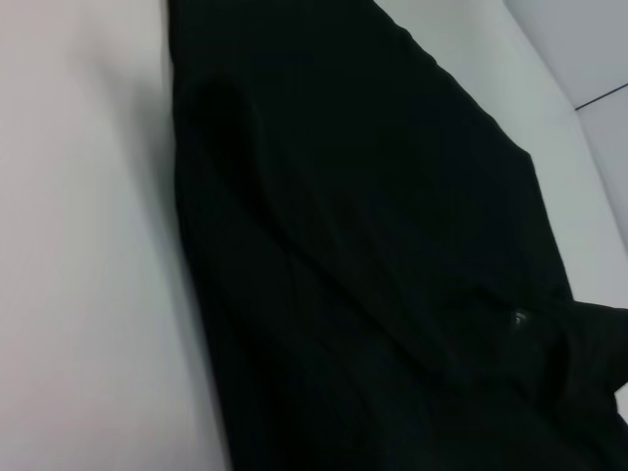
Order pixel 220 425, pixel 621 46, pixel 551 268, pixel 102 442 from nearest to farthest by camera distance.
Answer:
1. pixel 102 442
2. pixel 220 425
3. pixel 551 268
4. pixel 621 46

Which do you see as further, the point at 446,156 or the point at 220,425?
the point at 446,156

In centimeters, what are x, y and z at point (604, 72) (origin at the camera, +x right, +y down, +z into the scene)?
(50.8, -28.5, 103.2)

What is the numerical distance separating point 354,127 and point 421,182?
81 mm

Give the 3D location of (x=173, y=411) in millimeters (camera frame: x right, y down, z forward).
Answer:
(-43, 55, 191)

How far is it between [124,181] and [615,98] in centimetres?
106.5

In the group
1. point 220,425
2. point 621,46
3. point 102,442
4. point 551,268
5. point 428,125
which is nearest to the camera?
point 102,442

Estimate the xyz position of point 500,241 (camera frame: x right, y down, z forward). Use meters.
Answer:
(0.163, 0.003, 0.506)

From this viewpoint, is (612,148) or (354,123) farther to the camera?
(612,148)

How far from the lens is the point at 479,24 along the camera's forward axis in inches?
30.11

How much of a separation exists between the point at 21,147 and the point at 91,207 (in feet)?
0.089

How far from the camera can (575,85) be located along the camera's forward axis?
41.65 inches

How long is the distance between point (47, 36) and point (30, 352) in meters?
0.111

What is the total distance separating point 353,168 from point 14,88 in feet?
0.678

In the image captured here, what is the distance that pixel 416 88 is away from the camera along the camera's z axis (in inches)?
19.23

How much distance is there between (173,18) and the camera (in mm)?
270

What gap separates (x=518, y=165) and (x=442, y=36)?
153 millimetres

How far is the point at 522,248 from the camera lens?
1.763 feet

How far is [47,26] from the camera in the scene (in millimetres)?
209

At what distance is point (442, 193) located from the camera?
1.483 feet

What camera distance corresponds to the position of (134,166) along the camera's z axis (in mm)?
217

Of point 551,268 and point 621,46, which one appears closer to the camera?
point 551,268

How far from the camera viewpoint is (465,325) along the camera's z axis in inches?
15.16
